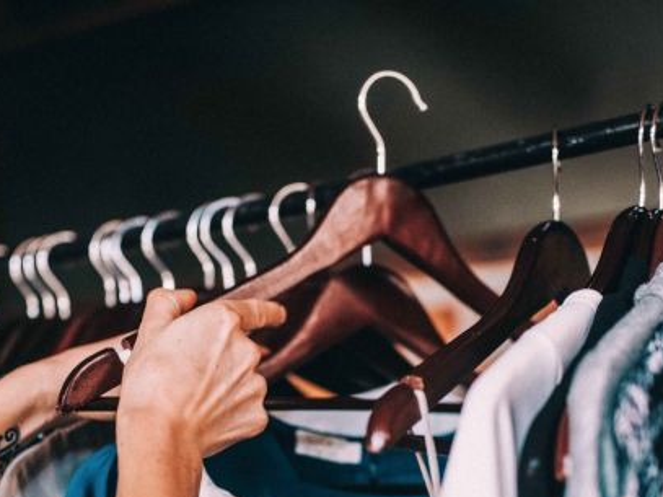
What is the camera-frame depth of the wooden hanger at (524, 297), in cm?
73.7
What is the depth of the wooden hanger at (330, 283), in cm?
91.9
